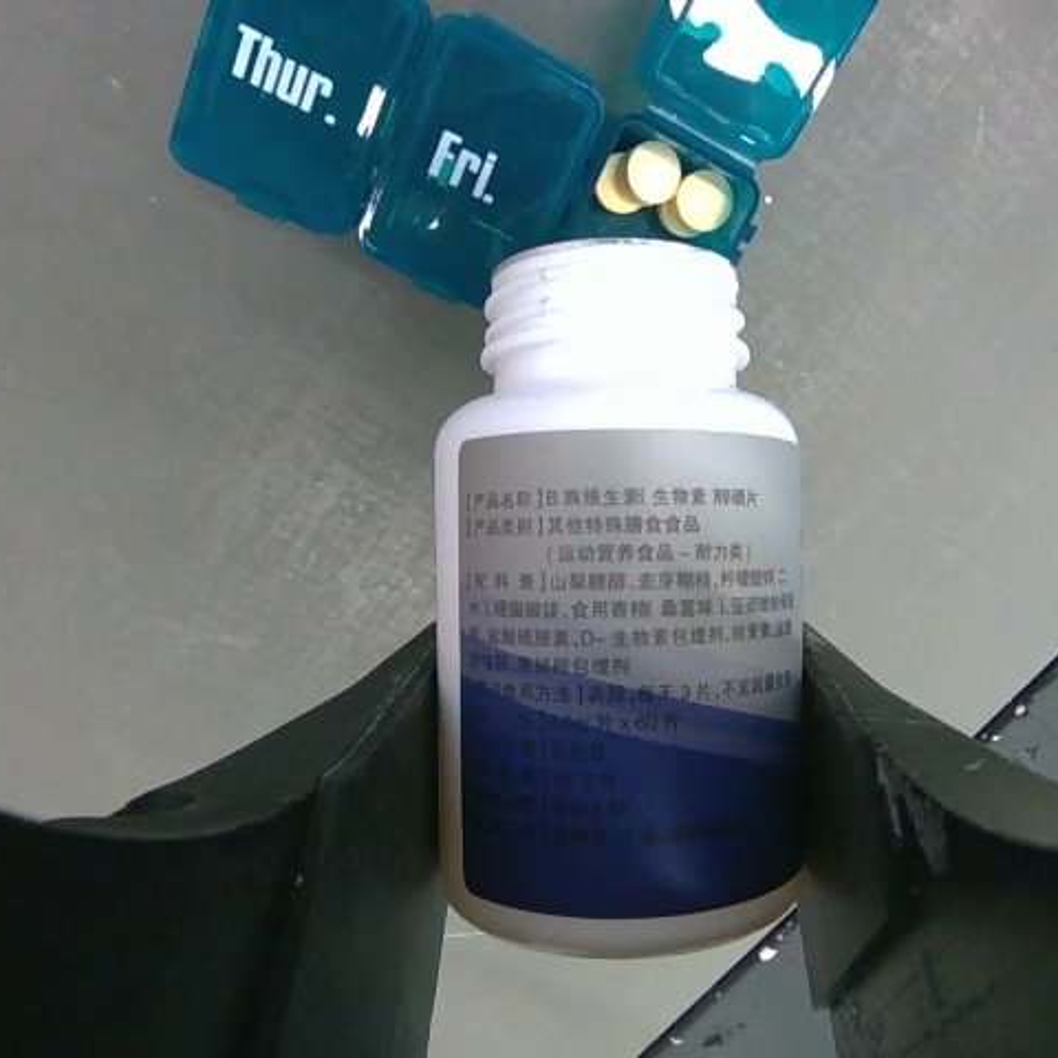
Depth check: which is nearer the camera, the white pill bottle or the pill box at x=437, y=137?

the white pill bottle

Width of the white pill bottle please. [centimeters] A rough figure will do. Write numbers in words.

five centimetres

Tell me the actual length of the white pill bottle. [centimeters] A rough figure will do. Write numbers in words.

eight centimetres

